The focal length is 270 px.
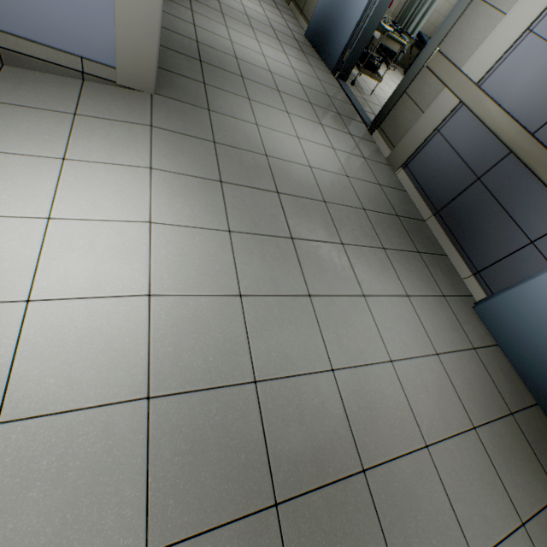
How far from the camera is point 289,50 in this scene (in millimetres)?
4680

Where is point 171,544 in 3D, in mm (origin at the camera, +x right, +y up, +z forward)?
(-364, -964, 975)

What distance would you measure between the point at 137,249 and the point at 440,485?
2.15m

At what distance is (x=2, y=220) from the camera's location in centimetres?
141

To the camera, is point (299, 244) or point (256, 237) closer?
point (256, 237)

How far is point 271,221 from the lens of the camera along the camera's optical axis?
212 centimetres

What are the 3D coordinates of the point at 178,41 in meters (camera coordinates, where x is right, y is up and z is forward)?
(-1.10, 2.67, 3.14)

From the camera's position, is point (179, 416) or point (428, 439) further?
point (428, 439)

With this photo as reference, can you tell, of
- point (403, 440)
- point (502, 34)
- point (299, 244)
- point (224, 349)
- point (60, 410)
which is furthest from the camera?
point (502, 34)

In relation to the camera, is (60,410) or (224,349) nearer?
(60,410)

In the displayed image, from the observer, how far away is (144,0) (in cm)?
189

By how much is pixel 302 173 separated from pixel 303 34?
16.4ft

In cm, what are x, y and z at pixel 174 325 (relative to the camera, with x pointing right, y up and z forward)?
(-50, -26, 139)

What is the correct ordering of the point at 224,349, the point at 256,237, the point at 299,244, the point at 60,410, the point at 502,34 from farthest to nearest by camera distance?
the point at 502,34
the point at 299,244
the point at 256,237
the point at 224,349
the point at 60,410

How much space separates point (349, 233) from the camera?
8.09 feet

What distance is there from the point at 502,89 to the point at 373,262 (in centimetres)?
216

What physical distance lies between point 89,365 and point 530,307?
3.06m

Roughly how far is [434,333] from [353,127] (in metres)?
3.13

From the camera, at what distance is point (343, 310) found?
1.93 m

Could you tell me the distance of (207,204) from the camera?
194 cm

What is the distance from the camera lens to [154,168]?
6.30 feet

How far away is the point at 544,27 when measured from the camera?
7.76 feet

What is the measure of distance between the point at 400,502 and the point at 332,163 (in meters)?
2.93
